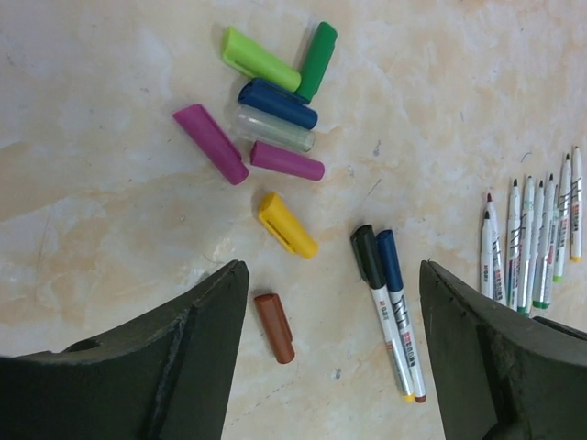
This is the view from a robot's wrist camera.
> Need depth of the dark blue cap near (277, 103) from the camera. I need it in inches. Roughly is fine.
8in
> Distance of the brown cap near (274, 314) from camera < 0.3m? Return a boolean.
true
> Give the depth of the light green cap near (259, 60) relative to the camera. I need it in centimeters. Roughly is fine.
19cm
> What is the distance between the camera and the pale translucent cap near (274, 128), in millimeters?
197mm
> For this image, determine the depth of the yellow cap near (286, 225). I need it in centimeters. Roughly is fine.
21cm
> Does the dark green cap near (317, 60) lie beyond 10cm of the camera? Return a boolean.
true
